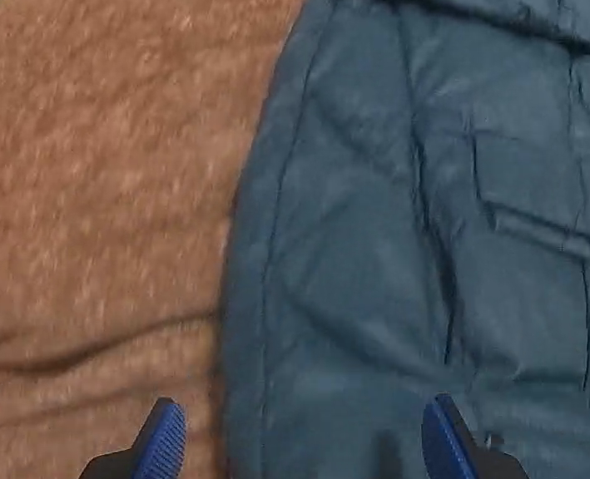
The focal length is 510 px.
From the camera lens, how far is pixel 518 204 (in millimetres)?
212

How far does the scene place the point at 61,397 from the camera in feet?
0.747

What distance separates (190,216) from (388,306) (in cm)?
10.9

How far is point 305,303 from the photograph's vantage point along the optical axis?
0.189m

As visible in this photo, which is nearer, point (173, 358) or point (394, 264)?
point (394, 264)

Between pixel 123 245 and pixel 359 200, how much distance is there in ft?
0.371

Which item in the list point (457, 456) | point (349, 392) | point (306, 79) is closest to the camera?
point (457, 456)

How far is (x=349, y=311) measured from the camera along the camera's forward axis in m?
0.186

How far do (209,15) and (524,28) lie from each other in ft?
0.631

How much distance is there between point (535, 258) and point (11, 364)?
0.256m

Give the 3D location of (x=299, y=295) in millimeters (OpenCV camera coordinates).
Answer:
(2, 21, 191)

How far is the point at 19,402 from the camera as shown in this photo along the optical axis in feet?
0.769

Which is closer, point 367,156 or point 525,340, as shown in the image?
point 525,340

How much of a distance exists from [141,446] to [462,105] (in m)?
0.213

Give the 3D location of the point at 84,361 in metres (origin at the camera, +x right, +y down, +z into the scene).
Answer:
(-0.101, 0.057, 0.229)

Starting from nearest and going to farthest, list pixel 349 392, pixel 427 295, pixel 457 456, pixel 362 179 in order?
pixel 457 456, pixel 349 392, pixel 427 295, pixel 362 179

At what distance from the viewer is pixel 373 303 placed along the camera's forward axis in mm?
188

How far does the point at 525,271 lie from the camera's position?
199 millimetres

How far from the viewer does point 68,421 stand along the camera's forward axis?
0.224 metres

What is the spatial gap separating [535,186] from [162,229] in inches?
6.87

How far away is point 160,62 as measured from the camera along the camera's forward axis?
291 mm

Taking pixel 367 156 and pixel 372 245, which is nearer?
pixel 372 245

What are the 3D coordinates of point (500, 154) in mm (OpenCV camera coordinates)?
(95, -41, 226)
